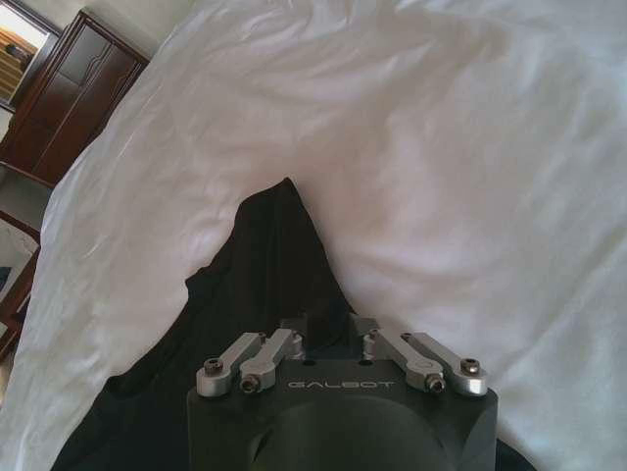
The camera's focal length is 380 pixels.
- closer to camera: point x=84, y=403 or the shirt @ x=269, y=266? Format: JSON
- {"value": "shirt @ x=269, y=266"}
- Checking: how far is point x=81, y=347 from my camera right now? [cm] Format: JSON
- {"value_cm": 55.4}
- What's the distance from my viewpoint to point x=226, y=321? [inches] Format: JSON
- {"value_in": 14.1}
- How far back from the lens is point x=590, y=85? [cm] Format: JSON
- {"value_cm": 20.0}
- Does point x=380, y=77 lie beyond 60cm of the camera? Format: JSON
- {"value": false}
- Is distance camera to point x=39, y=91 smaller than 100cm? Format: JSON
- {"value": false}
